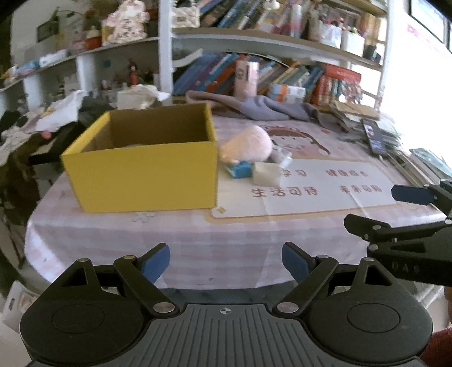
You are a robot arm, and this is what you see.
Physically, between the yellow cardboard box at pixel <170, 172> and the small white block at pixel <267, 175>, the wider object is the yellow cardboard box.
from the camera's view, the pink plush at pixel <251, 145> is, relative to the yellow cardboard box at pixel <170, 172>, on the right.
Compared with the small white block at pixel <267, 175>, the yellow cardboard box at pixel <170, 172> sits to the left in the photo.
